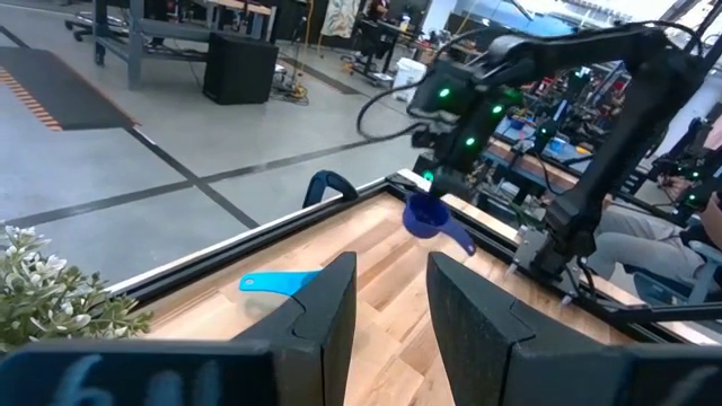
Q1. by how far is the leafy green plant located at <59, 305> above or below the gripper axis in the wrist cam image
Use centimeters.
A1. 3.3 down

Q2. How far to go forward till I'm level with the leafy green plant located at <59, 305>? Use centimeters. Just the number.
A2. 2.8

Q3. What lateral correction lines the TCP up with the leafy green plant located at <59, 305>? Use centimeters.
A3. 13.4 to the left

